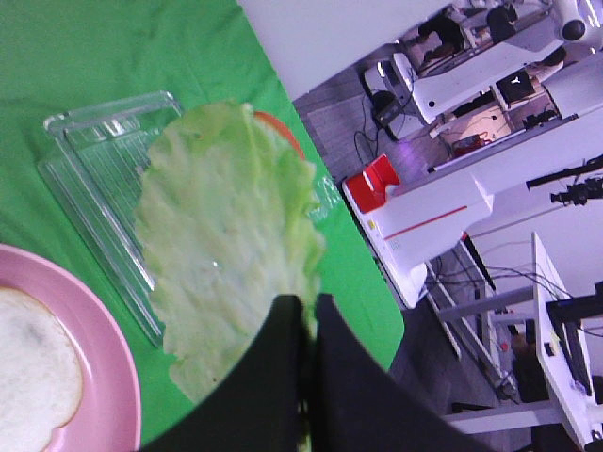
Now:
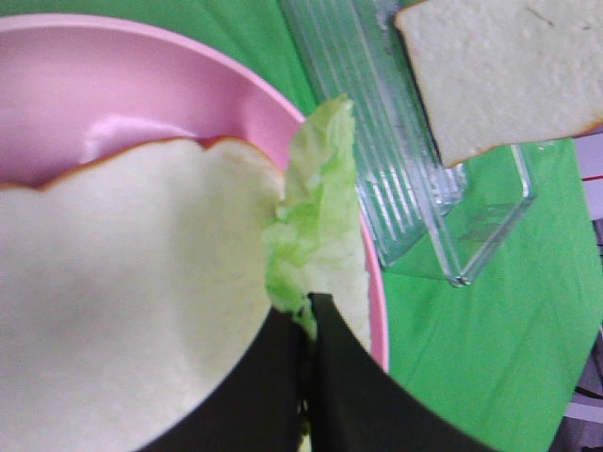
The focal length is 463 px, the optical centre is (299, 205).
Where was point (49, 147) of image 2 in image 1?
out of view
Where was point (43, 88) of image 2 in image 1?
out of view
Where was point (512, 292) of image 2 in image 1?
hidden
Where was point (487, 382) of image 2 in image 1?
hidden
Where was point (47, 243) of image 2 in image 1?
out of view
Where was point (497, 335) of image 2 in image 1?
hidden
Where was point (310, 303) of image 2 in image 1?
on the gripper
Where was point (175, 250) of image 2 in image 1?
out of view
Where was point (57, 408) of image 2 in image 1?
out of view
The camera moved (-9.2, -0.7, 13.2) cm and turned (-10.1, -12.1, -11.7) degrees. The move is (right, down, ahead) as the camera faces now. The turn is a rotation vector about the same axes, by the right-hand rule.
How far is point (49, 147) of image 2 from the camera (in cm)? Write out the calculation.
Same point in image 1: out of view, so can't triangulate
Depth: about 14.3 cm
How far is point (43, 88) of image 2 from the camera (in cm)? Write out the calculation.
Same point in image 1: out of view, so can't triangulate
Depth: about 13.9 cm
